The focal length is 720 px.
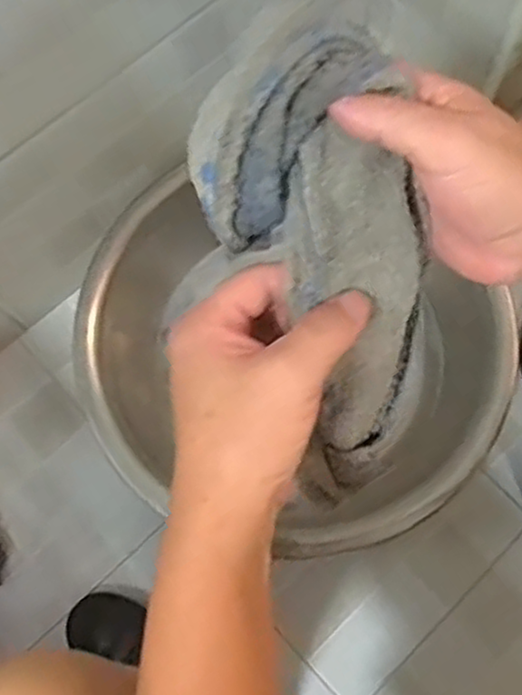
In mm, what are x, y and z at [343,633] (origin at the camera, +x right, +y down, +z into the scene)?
(94, 322, 808)

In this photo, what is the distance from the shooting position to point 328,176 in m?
0.34

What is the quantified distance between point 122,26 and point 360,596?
0.64m

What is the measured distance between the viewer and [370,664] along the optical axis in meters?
0.80

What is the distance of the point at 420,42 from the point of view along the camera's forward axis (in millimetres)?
880

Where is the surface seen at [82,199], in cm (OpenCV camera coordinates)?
(-20.3, -17.0, 83.7)

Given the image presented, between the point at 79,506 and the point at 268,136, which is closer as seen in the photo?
the point at 268,136

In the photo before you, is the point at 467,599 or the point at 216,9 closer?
the point at 216,9

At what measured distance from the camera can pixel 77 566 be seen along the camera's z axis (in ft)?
2.73

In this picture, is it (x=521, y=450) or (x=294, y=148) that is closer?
(x=294, y=148)

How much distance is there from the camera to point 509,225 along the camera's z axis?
0.31 metres

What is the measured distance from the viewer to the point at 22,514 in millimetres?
855

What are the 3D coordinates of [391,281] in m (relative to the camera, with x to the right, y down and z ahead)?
(0.067, -0.034, 0.358)

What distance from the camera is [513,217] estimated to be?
12.11 inches

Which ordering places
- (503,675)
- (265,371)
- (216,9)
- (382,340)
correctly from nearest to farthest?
(265,371), (382,340), (216,9), (503,675)

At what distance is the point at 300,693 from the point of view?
0.80 meters

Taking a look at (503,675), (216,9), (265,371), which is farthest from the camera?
(503,675)

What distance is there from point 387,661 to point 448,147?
66.2 centimetres

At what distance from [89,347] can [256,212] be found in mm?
437

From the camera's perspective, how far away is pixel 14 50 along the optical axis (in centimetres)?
57.2

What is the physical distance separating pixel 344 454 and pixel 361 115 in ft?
0.71

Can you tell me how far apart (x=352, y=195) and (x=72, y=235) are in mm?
594

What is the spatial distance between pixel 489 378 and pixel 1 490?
1.874ft
